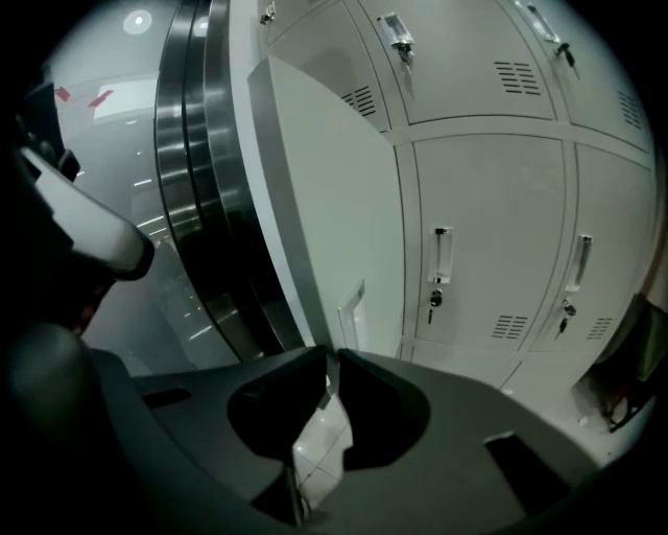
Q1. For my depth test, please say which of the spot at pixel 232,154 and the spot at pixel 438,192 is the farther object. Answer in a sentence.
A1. When the spot at pixel 232,154 and the spot at pixel 438,192 are compared by camera distance, the farther is the spot at pixel 232,154.

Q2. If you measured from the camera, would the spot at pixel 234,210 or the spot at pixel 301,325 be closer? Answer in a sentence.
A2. Looking at the spot at pixel 234,210 and the spot at pixel 301,325, the camera sits closer to the spot at pixel 234,210.

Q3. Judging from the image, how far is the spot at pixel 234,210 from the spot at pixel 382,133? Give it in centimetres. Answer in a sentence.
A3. The distance from the spot at pixel 234,210 to the spot at pixel 382,133 is 33.1cm.

